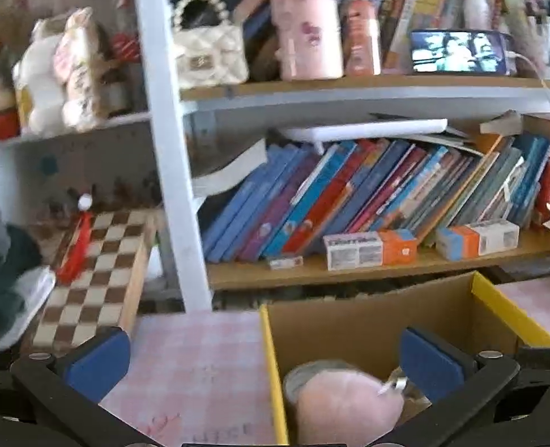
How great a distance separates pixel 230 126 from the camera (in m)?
0.84

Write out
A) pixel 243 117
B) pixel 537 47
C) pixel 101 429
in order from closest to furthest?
1. pixel 101 429
2. pixel 537 47
3. pixel 243 117

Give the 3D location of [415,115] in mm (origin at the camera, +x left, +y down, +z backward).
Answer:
(-269, -207, -760)

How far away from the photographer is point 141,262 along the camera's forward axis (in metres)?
0.61

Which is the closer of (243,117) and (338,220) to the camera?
(338,220)

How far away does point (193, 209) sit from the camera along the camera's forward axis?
60.6 centimetres

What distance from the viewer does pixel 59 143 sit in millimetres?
872

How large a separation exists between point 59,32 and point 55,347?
437 millimetres

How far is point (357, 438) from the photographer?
272 mm

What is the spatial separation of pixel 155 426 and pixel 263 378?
0.459ft

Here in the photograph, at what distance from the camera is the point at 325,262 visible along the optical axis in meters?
0.68

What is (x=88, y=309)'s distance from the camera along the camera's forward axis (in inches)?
20.42

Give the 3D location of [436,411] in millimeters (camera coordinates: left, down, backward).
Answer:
(-31, 35, -70)

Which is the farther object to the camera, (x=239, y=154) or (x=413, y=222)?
(x=413, y=222)

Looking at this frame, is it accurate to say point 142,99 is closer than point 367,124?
No

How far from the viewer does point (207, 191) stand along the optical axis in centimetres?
63.1

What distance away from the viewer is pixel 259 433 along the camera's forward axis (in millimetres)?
390

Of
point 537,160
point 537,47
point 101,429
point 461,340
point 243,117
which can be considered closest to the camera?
point 101,429

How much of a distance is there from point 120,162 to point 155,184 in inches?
4.13

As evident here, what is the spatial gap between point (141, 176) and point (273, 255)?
36.0 centimetres

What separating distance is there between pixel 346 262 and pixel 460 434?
1.943 ft

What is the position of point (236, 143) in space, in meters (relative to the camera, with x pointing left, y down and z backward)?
(0.077, -0.162, -0.843)

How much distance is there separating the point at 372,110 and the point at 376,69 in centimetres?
20.3
